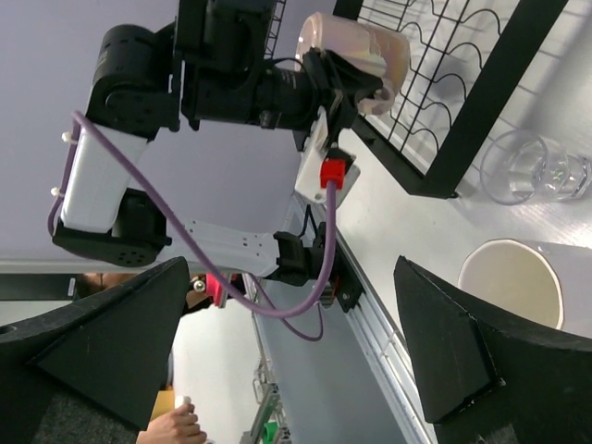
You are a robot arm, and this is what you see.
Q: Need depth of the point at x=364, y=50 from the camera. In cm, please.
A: 39.3 cm
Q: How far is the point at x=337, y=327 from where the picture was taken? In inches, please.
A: 27.7 in
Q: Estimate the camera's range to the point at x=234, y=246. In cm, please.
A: 56.9 cm
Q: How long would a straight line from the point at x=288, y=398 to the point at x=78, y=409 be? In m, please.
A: 0.938 m
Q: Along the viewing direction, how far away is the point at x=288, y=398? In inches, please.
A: 36.2 in
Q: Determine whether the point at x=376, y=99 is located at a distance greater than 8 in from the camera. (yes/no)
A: yes
